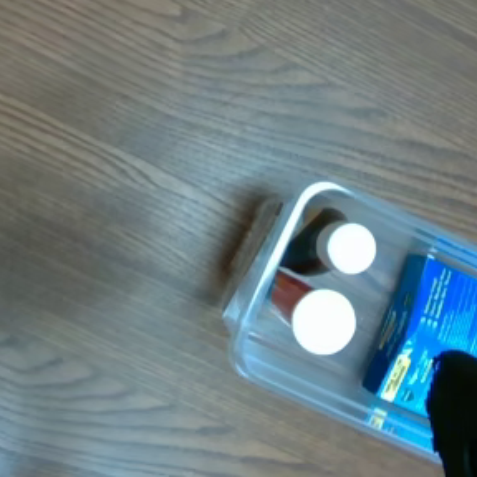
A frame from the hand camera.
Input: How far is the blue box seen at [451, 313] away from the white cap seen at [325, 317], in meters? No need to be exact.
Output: 0.18 m
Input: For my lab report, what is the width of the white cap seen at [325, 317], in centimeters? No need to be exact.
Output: 3 cm
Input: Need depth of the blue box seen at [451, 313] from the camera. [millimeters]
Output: 401 mm
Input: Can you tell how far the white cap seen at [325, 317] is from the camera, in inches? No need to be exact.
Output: 11 in
